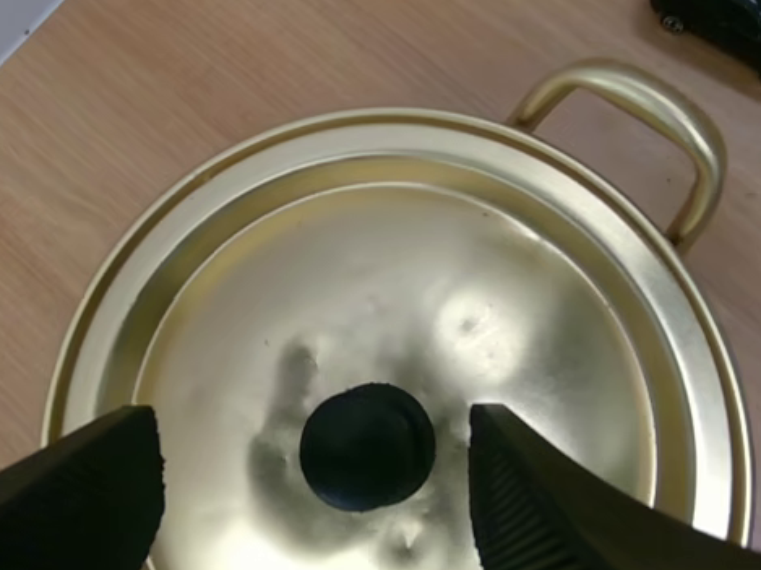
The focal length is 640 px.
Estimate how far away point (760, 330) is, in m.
0.218
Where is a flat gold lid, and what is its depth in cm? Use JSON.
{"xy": [500, 323], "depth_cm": 15.5}
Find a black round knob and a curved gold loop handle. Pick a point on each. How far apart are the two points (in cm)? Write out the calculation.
Black round knob: at (369, 444), depth ~ 13.1 cm
Curved gold loop handle: at (630, 103), depth ~ 14.5 cm
Offset across the image ~ 9.5 cm
Depth offset = 14.5 - 13.1 = 1.4 cm
Total distance = sqrt(offset across the image**2 + depth offset**2) = sqrt(9.5**2 + 1.4**2) = 9.6 cm
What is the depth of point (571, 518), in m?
0.070
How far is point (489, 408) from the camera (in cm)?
11.2
